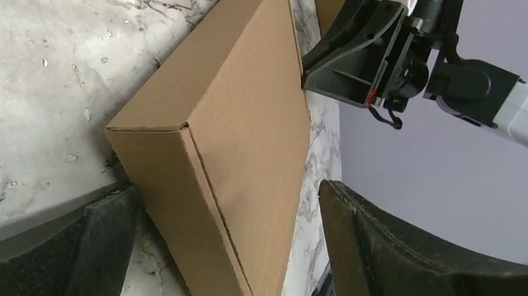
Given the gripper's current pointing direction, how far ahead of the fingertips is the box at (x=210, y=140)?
0.8 centimetres
